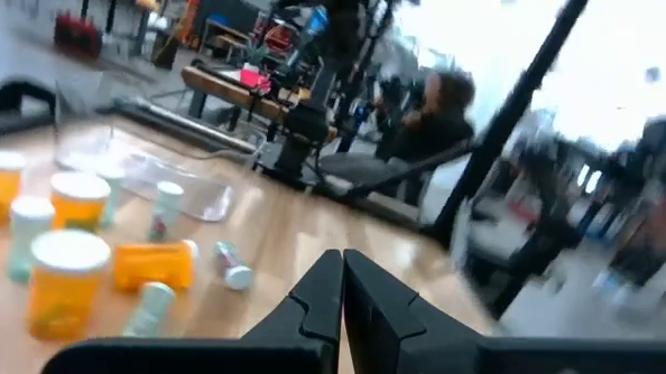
(1) If a spotlight sweeping sideways lit the white-capped vial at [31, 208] first and then the orange medicine bottle at [146, 262], which way was it moving, left or right?
A) left
B) right
Solution: B) right
(2) Which way should the gripper move sideways to back away from the orange medicine bottle at [146, 262], right or left, from the camera's view?
A) left
B) right
Solution: B) right
(3) Which sideways error, left or right from the camera's view, does the gripper have when the white-capped vial is the reference?
A) right
B) left
Solution: A) right
